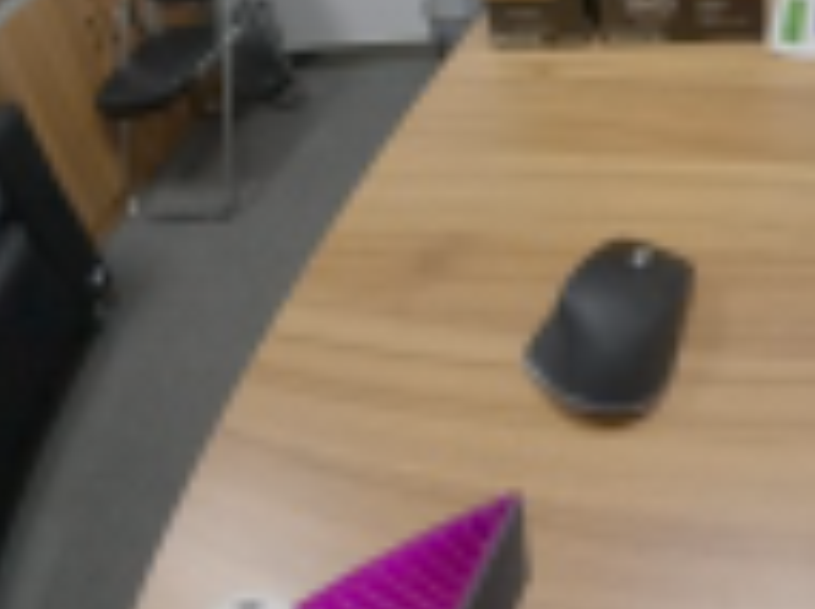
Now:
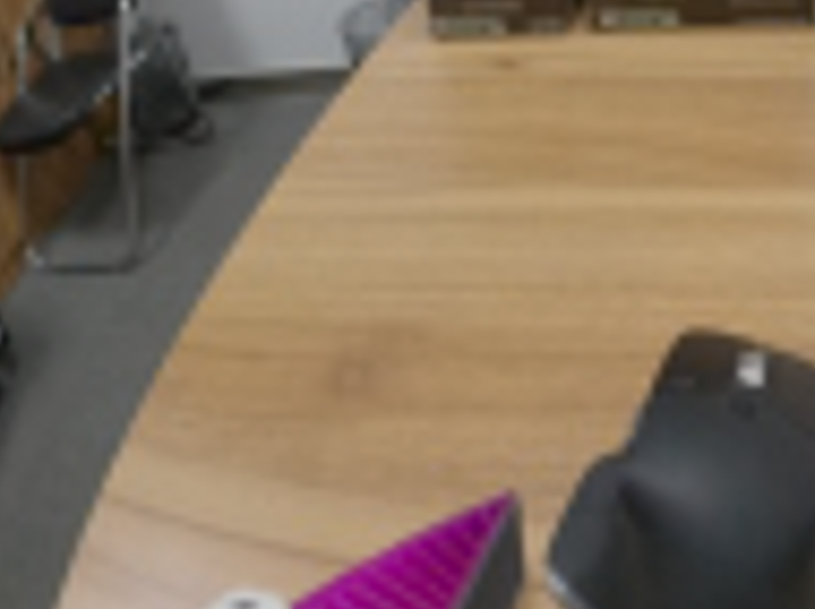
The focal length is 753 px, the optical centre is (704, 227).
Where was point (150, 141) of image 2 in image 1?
[245, 105]
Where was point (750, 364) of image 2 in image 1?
[639, 254]
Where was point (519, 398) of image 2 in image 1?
[524, 276]
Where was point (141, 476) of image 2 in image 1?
[294, 322]
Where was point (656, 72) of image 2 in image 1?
[642, 78]
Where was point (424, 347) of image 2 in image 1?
[474, 248]
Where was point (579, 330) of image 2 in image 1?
[564, 240]
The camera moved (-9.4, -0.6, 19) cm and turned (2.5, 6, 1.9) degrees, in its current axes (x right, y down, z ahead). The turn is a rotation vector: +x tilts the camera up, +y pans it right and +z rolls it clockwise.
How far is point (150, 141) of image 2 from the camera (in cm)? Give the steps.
Same point in image 1: (245, 105)
Lens distortion: too large to triangulate
Depth ~ 172.9 cm
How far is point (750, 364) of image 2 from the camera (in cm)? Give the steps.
Same point in image 1: (639, 254)
Lens distortion: small
With the camera's turn undone = (639, 254) rotated by (-2.5, -6, -1.9) degrees = (560, 291)
Disparity in x = 560 - 750 = -190 px
Pixels from centre = 560 - 704 = -144 px
Depth = (focal length * move right - pixels from centre * move ahead) / disparity = (753 * (-9.4) - (-144) * 19) / (-190) = (-7078.2 - (-2736)) / (-190) = -4342.2 / (-190) = 22.9 cm
